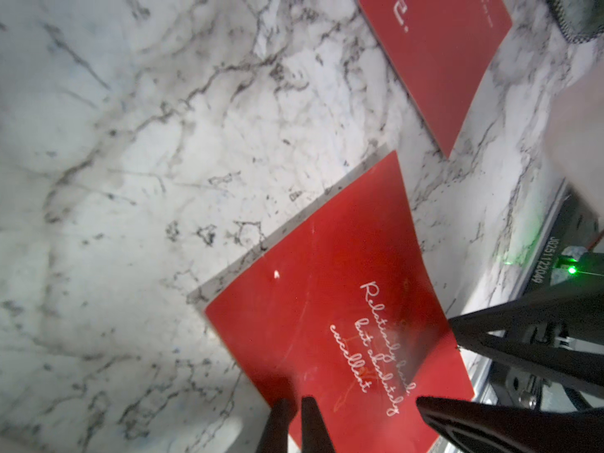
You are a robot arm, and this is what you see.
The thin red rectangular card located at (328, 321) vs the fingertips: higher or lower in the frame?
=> higher
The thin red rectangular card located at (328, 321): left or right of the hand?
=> right
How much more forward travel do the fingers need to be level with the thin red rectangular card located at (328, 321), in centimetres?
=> 1.3
